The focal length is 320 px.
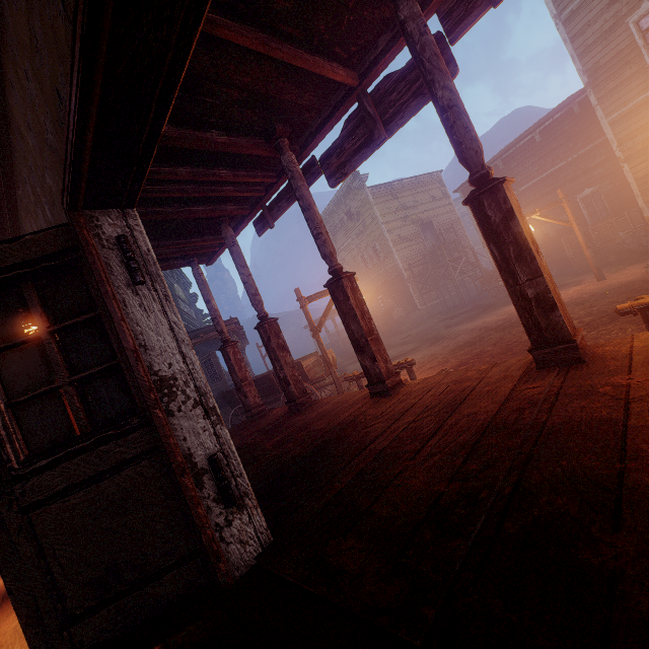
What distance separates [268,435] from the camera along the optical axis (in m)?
4.70

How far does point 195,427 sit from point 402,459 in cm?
140

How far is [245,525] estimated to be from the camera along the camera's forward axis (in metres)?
1.86

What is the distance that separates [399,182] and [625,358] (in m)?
27.1

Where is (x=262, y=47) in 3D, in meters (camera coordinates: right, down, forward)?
(-0.57, -2.52, 2.95)

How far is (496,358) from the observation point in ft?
24.1

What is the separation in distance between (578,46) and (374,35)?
13179mm

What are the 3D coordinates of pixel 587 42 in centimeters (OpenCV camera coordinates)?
(905, -972, 1116)

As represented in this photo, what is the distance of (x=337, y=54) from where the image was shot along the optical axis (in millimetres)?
3617

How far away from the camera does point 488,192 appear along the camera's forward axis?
2768 mm

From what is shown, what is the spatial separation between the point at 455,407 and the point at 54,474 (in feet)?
9.10

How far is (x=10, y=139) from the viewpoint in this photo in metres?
2.90

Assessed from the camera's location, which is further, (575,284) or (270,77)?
(575,284)

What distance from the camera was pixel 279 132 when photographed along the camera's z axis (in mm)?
4293

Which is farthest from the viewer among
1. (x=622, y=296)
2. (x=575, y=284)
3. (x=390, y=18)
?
(x=575, y=284)

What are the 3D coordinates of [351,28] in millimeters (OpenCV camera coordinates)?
(280, -3080, 3381)

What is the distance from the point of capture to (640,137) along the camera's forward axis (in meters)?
10.9

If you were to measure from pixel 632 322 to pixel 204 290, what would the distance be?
8295 millimetres

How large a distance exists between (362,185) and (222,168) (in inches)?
899

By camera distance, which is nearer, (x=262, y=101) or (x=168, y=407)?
(x=168, y=407)

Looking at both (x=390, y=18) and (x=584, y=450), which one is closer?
(x=584, y=450)

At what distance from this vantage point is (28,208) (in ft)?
10.6

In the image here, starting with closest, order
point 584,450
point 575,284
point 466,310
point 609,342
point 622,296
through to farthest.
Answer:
point 584,450
point 609,342
point 622,296
point 575,284
point 466,310
